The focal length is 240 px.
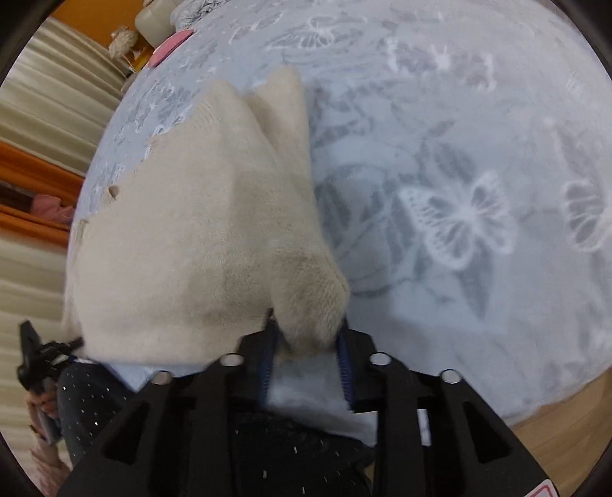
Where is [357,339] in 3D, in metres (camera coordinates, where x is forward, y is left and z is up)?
(0.091, -0.020, -0.033)

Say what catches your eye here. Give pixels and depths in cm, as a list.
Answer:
- sheet (459, 153): 11.8 cm

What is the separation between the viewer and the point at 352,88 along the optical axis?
159 millimetres

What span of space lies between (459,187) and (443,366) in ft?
0.333

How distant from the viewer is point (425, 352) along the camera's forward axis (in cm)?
10.5

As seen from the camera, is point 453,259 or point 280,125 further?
point 280,125

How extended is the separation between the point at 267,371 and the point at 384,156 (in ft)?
0.448

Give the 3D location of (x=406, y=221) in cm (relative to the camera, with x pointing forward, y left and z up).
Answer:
(12.4, -5.6, 2.0)

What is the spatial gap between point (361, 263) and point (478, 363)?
89 millimetres

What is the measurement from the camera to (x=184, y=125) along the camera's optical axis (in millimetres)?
250

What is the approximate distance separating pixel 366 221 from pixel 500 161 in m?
0.104

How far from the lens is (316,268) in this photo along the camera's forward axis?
10.1cm

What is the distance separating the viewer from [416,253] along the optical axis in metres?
0.119

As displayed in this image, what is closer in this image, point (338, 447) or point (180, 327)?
point (338, 447)

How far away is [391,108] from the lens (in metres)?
0.142

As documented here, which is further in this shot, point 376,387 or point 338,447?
point 338,447

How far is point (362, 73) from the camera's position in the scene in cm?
15.9

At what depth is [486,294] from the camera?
0.099 meters
